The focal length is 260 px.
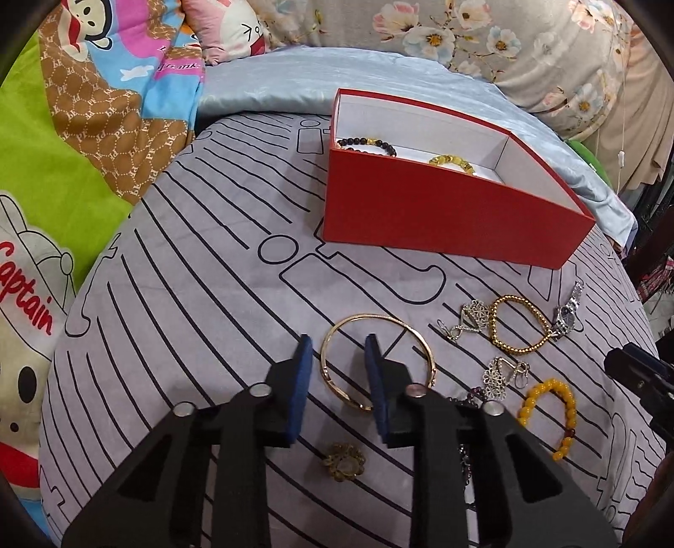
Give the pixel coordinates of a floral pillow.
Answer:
(463,38)

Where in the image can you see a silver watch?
(566, 316)

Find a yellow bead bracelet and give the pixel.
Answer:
[547,415]

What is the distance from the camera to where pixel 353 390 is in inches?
4.60

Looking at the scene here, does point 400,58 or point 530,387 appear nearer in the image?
point 530,387

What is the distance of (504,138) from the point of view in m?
0.254

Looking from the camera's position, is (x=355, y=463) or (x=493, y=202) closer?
(x=355, y=463)

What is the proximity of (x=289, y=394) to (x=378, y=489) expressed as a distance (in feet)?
0.230

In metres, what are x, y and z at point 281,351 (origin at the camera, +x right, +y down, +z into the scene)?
(-0.028, 0.039, 0.124)

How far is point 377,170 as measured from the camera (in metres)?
0.127

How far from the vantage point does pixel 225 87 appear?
1.053 ft

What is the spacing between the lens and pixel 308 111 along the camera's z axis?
0.317 m

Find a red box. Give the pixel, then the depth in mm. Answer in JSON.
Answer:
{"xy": [442, 210], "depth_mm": 145}

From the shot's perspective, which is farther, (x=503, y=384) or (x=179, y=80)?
(x=179, y=80)

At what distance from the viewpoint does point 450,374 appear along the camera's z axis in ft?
0.410

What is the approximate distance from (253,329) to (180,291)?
5.3 cm

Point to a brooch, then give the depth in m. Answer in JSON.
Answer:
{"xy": [343, 460], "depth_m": 0.092}

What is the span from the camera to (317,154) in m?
0.249

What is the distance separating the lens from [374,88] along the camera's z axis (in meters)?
0.366

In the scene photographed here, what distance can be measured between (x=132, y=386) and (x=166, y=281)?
0.226 feet

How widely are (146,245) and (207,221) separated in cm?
5.2

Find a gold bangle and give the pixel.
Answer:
[323,353]

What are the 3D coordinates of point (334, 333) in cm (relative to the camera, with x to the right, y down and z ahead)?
(-0.1, 3.1, 13.4)
